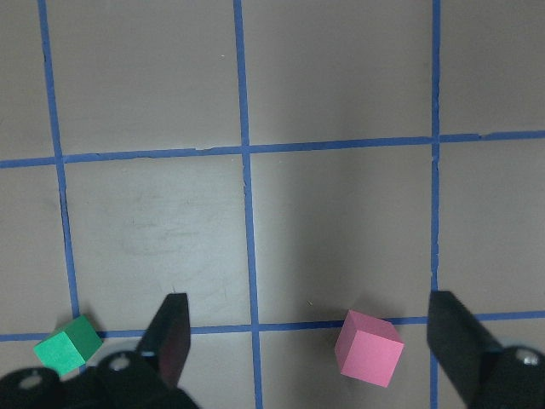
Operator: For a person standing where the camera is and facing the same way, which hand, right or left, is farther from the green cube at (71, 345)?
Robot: right
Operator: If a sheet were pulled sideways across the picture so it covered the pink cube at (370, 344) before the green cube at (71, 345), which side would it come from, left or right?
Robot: right
